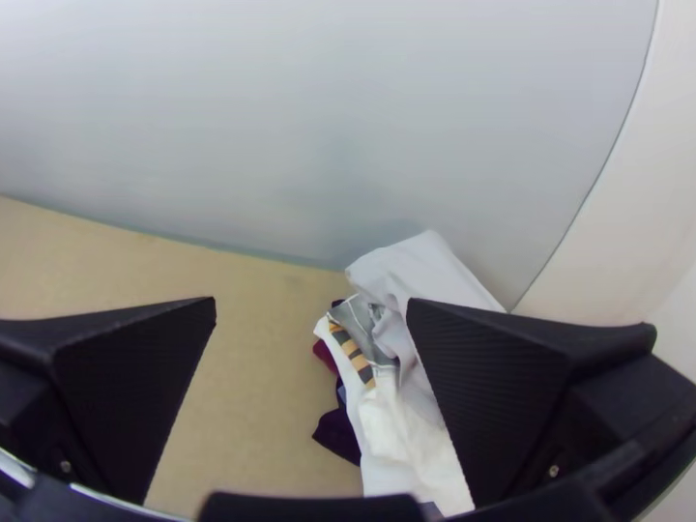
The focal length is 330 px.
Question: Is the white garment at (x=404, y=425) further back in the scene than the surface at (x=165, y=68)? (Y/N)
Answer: N

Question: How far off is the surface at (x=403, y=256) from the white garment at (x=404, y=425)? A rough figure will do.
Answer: 0.20 meters

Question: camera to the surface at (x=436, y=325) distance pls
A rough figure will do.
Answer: 0.09 meters

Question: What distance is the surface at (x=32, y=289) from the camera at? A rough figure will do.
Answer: 0.40 meters

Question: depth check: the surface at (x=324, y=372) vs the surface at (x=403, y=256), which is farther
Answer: the surface at (x=324, y=372)

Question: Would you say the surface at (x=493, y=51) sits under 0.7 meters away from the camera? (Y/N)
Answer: Y

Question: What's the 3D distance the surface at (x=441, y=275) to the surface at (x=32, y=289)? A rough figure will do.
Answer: 0.69 meters

